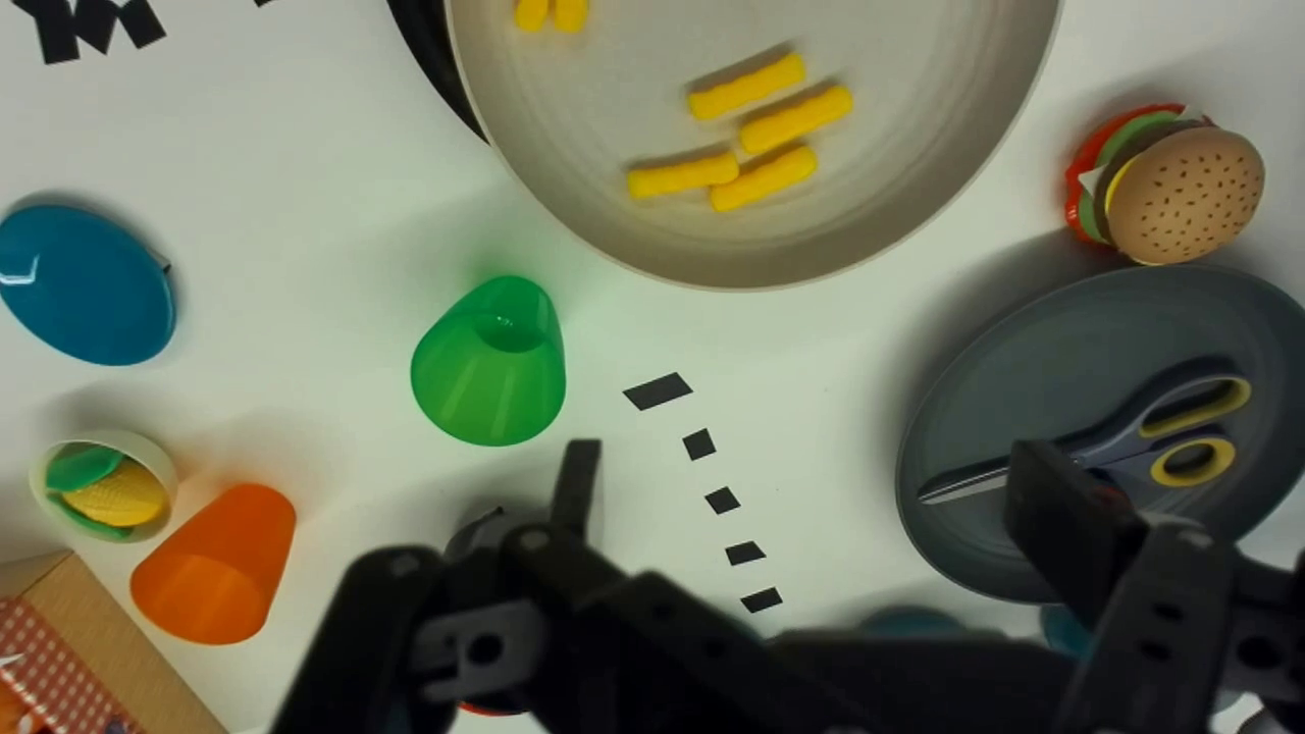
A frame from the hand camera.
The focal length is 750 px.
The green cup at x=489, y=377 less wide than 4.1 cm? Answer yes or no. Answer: No.
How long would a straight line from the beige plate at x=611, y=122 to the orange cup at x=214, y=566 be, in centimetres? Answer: 34 cm
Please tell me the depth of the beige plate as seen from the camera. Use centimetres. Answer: 36 cm or so.
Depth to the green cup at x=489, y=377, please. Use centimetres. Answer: Its depth is about 38 cm.
